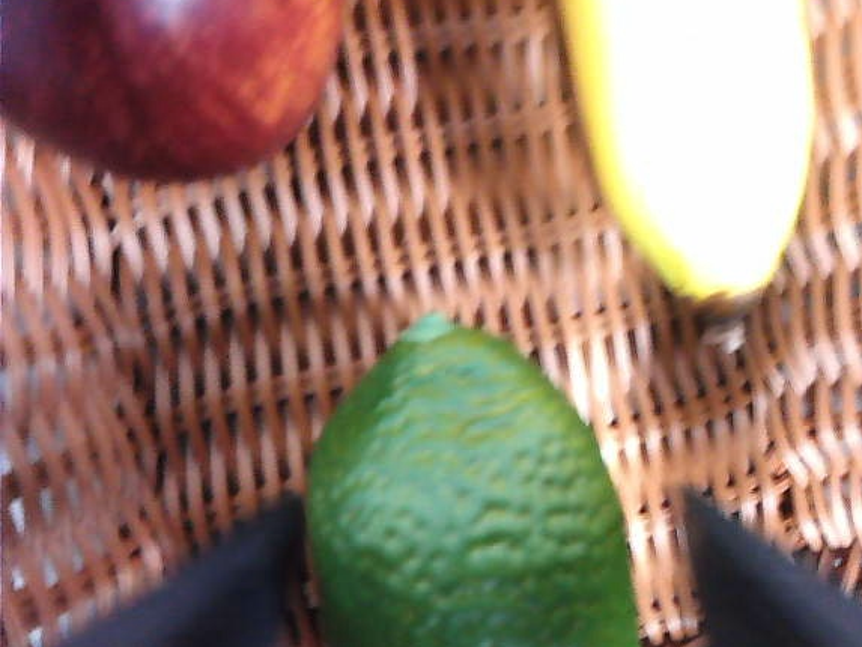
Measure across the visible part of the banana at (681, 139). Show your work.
Actual span ≈ 3.9 cm
Endpoints: (588, 143), (812, 135)
Span in the image = sqrt((812 - 588)^2 + (143 - 135)^2) = 224 px
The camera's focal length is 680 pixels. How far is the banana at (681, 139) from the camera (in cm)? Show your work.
Depth = focal length * actual span / span in the image = 680 * 3.9 / 224 = 11.8 cm
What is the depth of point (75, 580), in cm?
12.2
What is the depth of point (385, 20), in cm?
14.4
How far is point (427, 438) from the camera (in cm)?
10.0
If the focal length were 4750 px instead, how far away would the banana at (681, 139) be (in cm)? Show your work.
Depth = focal length * actual span / span in the image = 4750 * 3.9 / 224 = 82.7 cm
